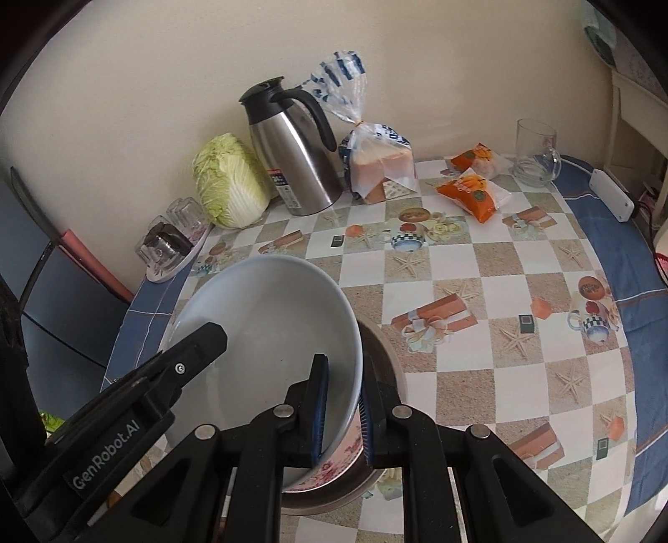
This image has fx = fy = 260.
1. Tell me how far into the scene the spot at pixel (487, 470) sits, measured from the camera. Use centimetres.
4.6 cm
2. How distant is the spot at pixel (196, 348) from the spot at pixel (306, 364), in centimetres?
5.6 cm
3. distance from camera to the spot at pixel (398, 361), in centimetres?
21.7 cm
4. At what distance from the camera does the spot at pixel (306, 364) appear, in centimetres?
12.7 cm
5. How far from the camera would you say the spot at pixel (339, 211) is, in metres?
0.461 m
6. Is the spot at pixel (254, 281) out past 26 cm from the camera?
no
